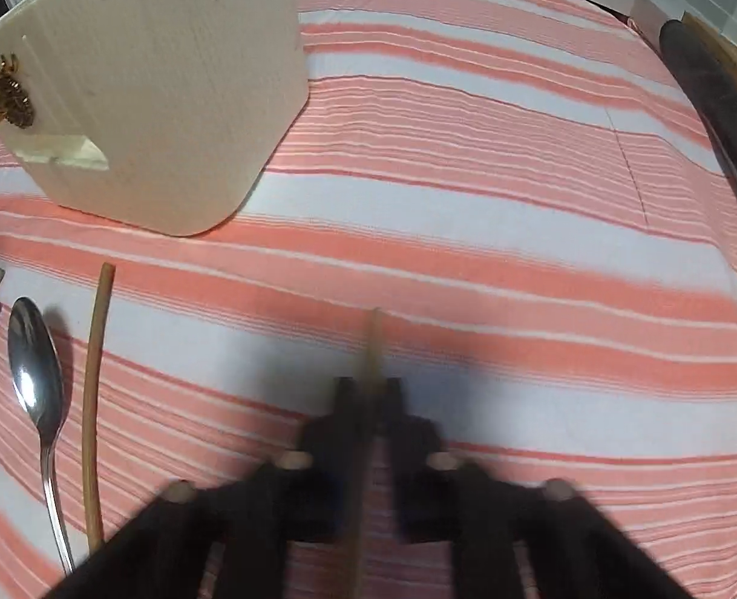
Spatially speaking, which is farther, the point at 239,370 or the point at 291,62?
the point at 291,62

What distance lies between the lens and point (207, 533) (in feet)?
0.214

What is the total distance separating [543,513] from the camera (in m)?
0.064

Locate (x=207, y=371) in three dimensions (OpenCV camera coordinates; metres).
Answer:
(-0.060, 0.027, 0.128)

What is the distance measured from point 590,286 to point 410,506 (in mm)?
116

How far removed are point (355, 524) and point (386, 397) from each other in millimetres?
46

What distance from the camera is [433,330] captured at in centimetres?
13.3

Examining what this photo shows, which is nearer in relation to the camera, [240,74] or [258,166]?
[240,74]

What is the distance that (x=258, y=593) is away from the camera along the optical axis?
4.4 centimetres

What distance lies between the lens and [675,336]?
0.407 feet

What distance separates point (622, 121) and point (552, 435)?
0.669ft

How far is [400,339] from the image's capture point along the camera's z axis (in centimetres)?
13.2

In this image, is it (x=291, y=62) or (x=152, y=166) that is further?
(x=291, y=62)

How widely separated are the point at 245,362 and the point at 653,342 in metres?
0.168

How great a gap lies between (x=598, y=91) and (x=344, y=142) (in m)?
0.190

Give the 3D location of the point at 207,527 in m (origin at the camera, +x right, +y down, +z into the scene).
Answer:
(-0.036, 0.051, 0.066)

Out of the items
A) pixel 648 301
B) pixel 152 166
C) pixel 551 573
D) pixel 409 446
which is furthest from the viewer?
pixel 648 301

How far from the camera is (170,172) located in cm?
11.7

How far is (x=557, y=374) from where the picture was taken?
124 mm

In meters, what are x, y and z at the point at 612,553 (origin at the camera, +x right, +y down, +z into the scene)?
(0.047, 0.050, 0.047)

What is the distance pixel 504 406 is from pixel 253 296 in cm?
10.2

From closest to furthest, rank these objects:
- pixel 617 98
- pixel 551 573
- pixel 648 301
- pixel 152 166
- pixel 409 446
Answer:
pixel 551 573
pixel 409 446
pixel 152 166
pixel 648 301
pixel 617 98

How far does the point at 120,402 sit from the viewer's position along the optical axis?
122 mm
